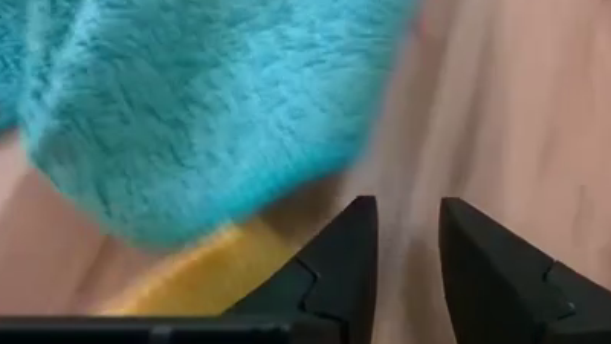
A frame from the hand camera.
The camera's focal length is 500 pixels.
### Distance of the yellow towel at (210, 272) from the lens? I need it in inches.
About 4.5 inches.

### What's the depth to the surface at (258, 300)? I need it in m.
About 0.065 metres.

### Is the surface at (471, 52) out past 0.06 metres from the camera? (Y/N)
Y.

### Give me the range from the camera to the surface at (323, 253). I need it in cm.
About 7.8 centimetres.

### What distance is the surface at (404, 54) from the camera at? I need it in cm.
About 13.6 centimetres.

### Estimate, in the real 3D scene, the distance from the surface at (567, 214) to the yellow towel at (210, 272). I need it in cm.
About 9.0 centimetres.

